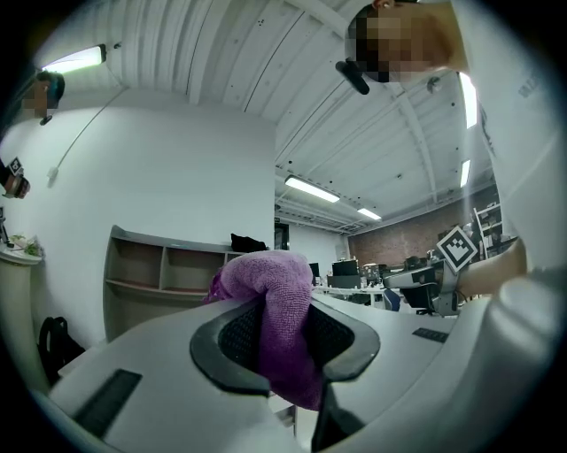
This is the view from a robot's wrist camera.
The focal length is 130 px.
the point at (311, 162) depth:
221 cm
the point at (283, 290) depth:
8 cm
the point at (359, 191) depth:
299 cm
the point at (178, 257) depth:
64 cm
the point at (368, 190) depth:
293 cm
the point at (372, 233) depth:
463 cm
